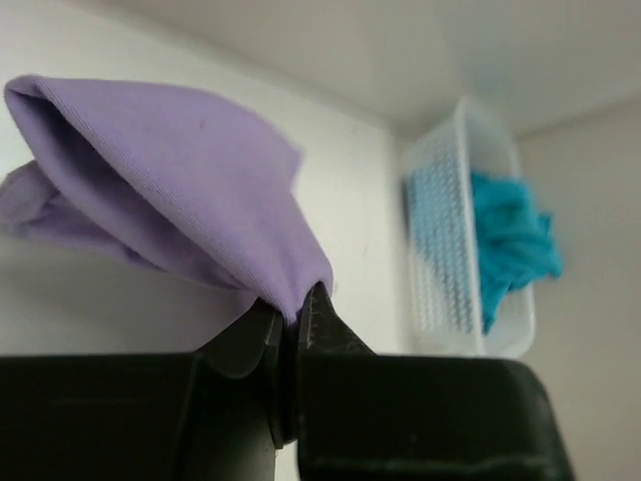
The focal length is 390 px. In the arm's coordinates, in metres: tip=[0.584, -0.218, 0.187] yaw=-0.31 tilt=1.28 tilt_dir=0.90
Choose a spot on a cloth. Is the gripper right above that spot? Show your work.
Cloth: pixel (165, 177)
Where the gripper would land: (102, 308)
Gap right in the image ≈ -0.059 m, ignoring height (the point only appears right of the landing spot because of the viewpoint)
Gap up in the image ≈ 0.025 m
Image right, in the arm's axes = (cos(yaw), sin(yaw)) = (cos(-0.31), sin(-0.31)) = (0.952, -0.305)
Image up, in the arm's axes = (-sin(yaw), cos(yaw)) = (0.305, 0.952)
Move = gap right · image right + gap up · image up = -0.059 · (0.952, -0.305) + 0.025 · (0.305, 0.952) = (-0.049, 0.042) m
New position = tip + move = (0.584, -0.218) + (-0.049, 0.042) = (0.535, -0.176) m
Distance to move = √((-0.049)² + 0.042²) = 0.065 m
Lined up (within 0.02 m)? 0.065 ≥ 0.02, so no
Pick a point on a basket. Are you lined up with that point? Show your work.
Basket: pixel (457, 311)
Where the gripper would land: (102, 308)
Gap right in the image ≈ 0.387 m
Gap up in the image ≈ 0.014 m
Image right, in the arm's axes = (cos(yaw), sin(yaw)) = (cos(-0.31), sin(-0.31)) = (0.952, -0.305)
Image up, in the arm's axes = (-sin(yaw), cos(yaw)) = (0.305, 0.952)
Move = gap right · image right + gap up · image up = 0.387 · (0.952, -0.305) + 0.014 · (0.305, 0.952) = (0.373, -0.105) m
New position = tip + move = (0.584, -0.218) + (0.373, -0.105) = (0.957, -0.323) m
Distance to move = √(0.373² + (-0.105)²) = 0.387 m
Lined up (within 0.02 m)? 0.387 ≥ 0.02, so no
